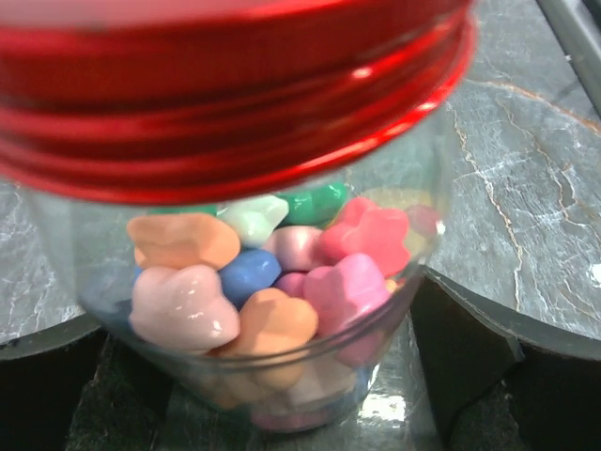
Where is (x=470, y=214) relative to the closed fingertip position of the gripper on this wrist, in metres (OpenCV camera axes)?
(0.078, -0.024, 0.022)

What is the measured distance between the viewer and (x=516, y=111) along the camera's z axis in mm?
213

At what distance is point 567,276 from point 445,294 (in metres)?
0.08

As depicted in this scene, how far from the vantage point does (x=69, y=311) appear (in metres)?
0.15

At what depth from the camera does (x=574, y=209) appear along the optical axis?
171 millimetres

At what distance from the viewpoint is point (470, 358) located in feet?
0.31

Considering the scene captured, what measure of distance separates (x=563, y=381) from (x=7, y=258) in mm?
210

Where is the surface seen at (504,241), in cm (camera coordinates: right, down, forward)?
(8.8, 0.7, 16.2)

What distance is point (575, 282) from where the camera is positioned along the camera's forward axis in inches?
5.89

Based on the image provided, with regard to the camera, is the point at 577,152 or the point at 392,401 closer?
the point at 392,401

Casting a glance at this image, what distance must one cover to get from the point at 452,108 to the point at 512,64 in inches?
2.64

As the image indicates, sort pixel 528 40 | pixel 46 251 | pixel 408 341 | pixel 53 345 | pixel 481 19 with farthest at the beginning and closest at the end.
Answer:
pixel 481 19, pixel 528 40, pixel 46 251, pixel 408 341, pixel 53 345

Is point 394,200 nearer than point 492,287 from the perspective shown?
No

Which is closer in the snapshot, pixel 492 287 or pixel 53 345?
pixel 53 345

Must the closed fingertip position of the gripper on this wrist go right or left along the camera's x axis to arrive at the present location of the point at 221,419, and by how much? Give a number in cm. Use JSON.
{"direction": "left", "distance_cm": 2.7}

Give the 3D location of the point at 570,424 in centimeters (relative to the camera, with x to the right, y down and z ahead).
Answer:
(4.4, 3.3, 6.1)

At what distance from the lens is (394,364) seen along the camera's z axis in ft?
0.44

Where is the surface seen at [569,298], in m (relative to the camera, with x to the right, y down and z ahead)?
(0.105, 0.029, 0.146)

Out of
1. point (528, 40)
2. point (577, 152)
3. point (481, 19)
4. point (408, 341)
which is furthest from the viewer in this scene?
point (481, 19)

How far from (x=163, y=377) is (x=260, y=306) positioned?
0.190 ft

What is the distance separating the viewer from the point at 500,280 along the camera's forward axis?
152 millimetres

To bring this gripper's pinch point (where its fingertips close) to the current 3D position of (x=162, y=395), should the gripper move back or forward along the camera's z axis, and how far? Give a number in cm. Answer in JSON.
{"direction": "back", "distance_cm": 3.4}

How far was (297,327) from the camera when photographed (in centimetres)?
8.1

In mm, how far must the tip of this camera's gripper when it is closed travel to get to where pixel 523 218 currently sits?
107

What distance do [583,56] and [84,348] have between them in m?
0.32

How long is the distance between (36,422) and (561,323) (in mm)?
164

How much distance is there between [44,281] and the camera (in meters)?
0.16
